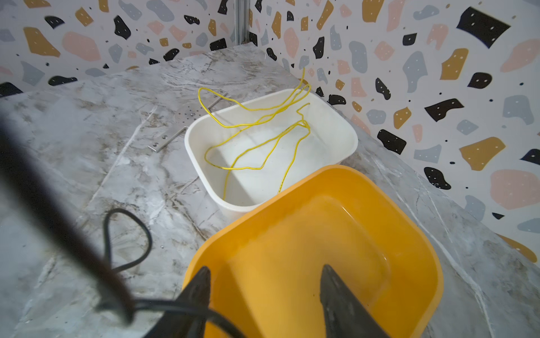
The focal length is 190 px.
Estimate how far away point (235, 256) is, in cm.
23.1
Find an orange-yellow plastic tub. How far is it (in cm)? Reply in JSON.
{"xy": [332, 221], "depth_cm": 27.3}
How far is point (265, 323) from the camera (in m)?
0.20
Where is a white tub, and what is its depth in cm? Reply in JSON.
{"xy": [330, 143], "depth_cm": 34.6}
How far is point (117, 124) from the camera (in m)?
0.34
